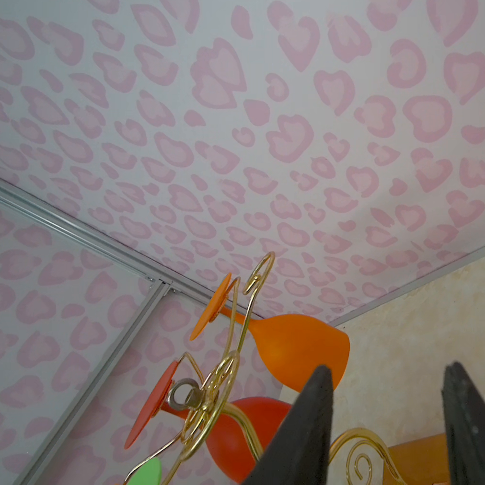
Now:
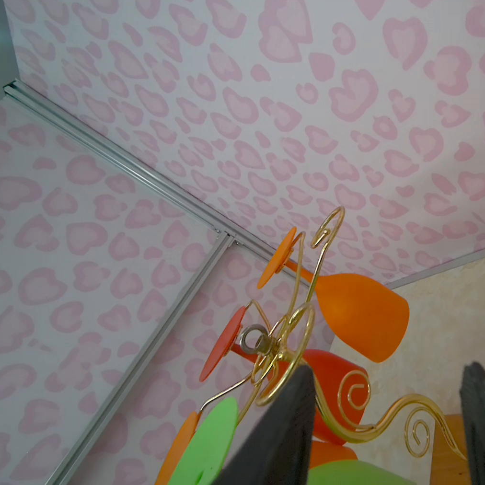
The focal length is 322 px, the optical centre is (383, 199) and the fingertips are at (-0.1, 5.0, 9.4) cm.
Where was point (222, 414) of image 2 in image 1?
[143, 481]
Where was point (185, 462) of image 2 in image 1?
out of view
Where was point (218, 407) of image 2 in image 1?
[139, 474]
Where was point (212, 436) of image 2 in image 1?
out of view
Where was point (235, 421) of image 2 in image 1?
[156, 480]
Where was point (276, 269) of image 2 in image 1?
[210, 317]
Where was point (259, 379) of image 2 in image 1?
[189, 436]
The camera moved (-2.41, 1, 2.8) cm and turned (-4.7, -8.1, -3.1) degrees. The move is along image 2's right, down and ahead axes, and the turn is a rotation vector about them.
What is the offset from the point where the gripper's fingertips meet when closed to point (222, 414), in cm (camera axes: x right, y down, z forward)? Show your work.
Match in image 1: (143, 481)
Lens distortion: small, but non-square pixels can throw off triangulation
Depth by eye ~ 20.3 cm
Right of the camera ~ -10.2 cm
Down from the camera ~ 12.7 cm
Offset = (right, down, depth) - fingertips = (-10.2, 12.7, 20.3) - (-0.1, 5.0, 9.4) = (-10.1, 7.7, 10.9) cm
Between the fingers? no
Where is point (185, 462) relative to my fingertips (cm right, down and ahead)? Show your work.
Match in image 1: out of view, so can't triangulate
Depth by eye ~ 20.5 cm
Right of the camera ~ -12.7 cm
Down from the camera ~ 15.7 cm
Offset = (right, down, depth) - fingertips = (-12.7, 15.7, 20.5) - (-0.1, 5.0, 9.4) = (-12.6, 10.7, 11.1) cm
Between the fingers? no
